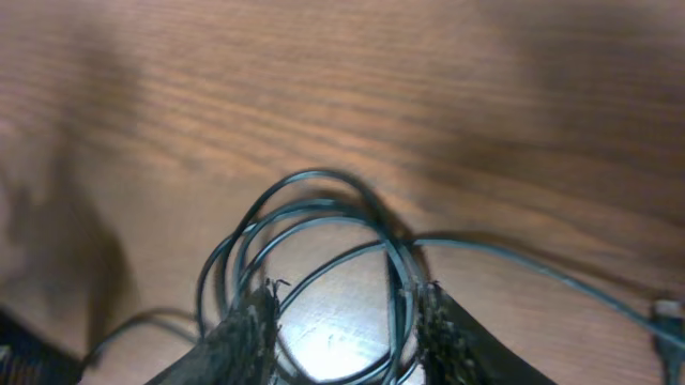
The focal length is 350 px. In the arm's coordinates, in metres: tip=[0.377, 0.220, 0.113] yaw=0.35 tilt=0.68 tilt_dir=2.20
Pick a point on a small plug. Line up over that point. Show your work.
Small plug: at (667, 311)
Where the gripper would land: (383, 291)
Gap right in the picture ≈ 0.145 m
Gap up in the picture ≈ -0.007 m
Picture right, in the arm's axes = (cos(yaw), sin(yaw)) = (cos(0.35), sin(0.35)) = (0.939, 0.343)
Picture up, in the arm's axes = (-sin(yaw), cos(yaw)) = (-0.343, 0.939)
Move = gap right · picture right + gap up · picture up = 0.145 · (0.939, 0.343) + (-0.007) · (-0.343, 0.939) = (0.139, 0.043) m
Goal = tip + move = (0.377, 0.220) + (0.139, 0.043) = (0.516, 0.263) m
Distance to move = √(0.139² + 0.043²) = 0.145 m
Lined up before moving (within 0.02 m)? 0.145 ≥ 0.02, so no
